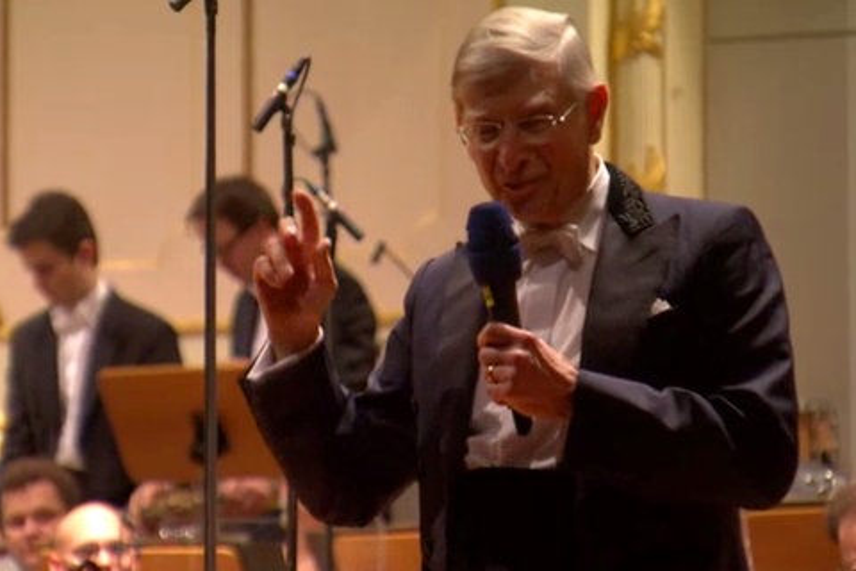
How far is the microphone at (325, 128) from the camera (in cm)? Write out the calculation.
Edges: (319, 94), (322, 158)
True size parallel to the image plane ≈ 17.7 cm
Size in the image = √((322 − 319)² + (158 − 94)²) = 64 px
Focal length ≈ 4270 px
Distance from the camera = focal length × true size / size in the image = 4270 × 17.7 / 64 = 1180.9 cm
